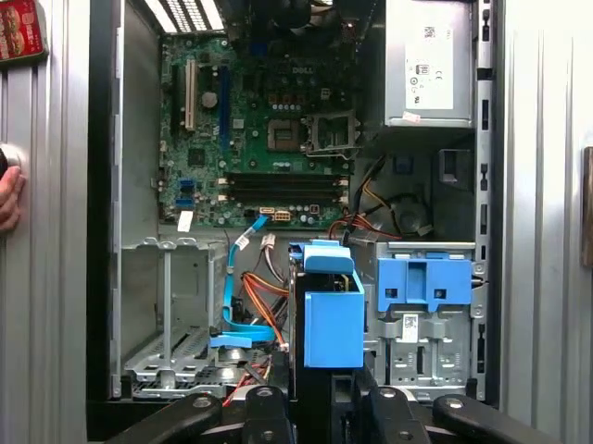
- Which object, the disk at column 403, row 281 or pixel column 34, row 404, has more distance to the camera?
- Pixel column 34, row 404.
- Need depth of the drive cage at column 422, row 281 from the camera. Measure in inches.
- About 12.6 in.
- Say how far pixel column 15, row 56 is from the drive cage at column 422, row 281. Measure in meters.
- About 0.566 m.
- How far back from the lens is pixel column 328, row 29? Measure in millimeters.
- About 399 mm.
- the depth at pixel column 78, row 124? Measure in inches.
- About 18.9 in.
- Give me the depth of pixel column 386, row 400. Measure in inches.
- About 4.2 in.
